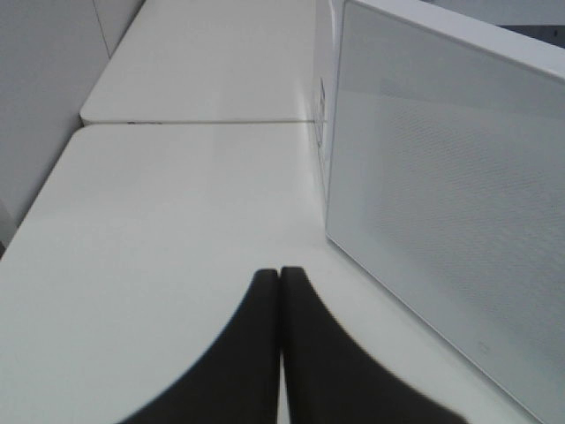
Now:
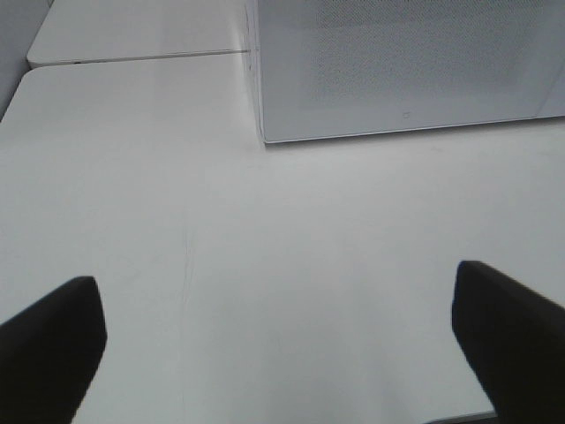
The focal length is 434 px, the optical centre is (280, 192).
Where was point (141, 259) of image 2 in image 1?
hidden
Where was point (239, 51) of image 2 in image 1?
[305, 121]
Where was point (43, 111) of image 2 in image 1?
[88, 176]
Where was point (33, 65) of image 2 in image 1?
[85, 123]
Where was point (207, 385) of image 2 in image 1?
out of view
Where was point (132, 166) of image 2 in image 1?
[177, 254]
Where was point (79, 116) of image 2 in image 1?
[125, 185]
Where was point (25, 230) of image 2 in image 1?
[45, 329]
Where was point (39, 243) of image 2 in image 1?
[58, 349]
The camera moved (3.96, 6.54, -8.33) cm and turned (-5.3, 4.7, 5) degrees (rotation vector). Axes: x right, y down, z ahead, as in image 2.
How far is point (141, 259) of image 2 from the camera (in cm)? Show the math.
Match in image 1: hidden, so can't triangulate
Depth: about 44.4 cm
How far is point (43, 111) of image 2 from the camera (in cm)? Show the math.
Match in image 1: (88, 176)
Lens distortion: small
With the camera's turn undone = (88, 176) rotated by (5.3, -4.7, -5) degrees = (40, 153)
Disparity in y = 153 - 111 = 42 px
Pixels from centre = 153 - 192 = -39 px
Depth = (focal length * move down - pixels from centre * move ahead) / disparity = (434 * 6.54 - (-39) * (-8.33)) / 42 = (2838.36 - 324.87) / 42 = 2513.49 / 42 = 59.8 cm
